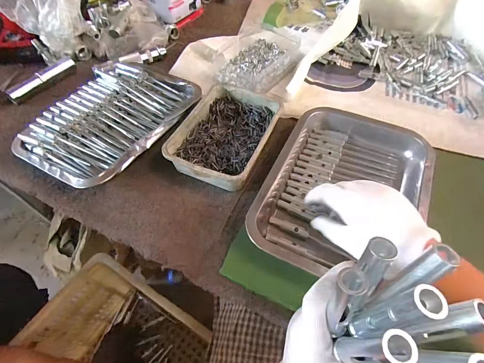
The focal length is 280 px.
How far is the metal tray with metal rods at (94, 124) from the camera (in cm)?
43.5
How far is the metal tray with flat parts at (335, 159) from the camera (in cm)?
37.0
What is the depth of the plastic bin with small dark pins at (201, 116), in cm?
42.1
